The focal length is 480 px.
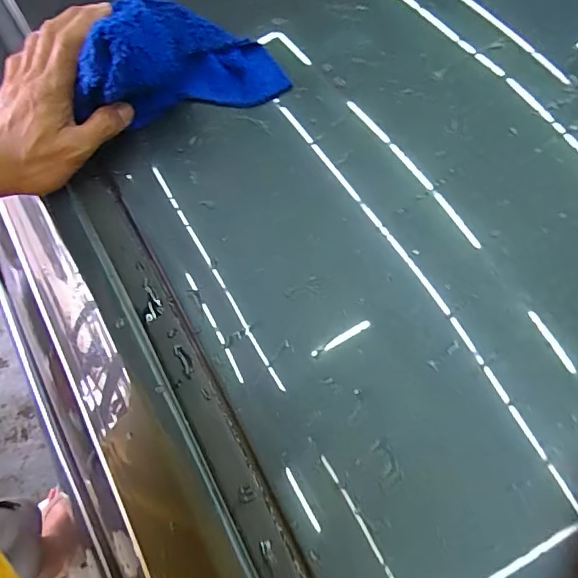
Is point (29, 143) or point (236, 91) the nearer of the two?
point (29, 143)

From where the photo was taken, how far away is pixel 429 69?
1.403 ft

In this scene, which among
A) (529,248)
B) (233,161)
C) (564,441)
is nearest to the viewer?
(564,441)

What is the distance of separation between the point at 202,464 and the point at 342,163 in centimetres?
25.9

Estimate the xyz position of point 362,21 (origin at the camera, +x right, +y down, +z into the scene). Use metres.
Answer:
(0.070, -0.258, 0.454)

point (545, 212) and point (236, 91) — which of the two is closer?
point (545, 212)

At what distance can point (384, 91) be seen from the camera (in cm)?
42.5

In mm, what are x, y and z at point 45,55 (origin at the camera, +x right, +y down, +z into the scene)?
(-203, -194, 386)

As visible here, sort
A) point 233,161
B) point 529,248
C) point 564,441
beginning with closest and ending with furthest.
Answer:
1. point 564,441
2. point 529,248
3. point 233,161

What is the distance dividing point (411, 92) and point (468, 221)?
0.442 ft

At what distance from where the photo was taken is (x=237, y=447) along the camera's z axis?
0.340 m

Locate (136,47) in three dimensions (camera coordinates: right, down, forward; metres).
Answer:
(-0.122, -0.193, 0.372)

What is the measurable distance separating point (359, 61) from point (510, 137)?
0.149 metres

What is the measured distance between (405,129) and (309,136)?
82 mm

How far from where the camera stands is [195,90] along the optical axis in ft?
1.389

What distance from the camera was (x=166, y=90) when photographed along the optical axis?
41.1cm

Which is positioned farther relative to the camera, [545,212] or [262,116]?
[262,116]

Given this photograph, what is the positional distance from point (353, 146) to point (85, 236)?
241 mm

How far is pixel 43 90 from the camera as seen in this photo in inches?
14.95

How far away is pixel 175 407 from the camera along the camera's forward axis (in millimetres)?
351

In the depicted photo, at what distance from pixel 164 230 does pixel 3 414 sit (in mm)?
1764

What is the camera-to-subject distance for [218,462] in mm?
341

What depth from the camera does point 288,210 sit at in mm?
395
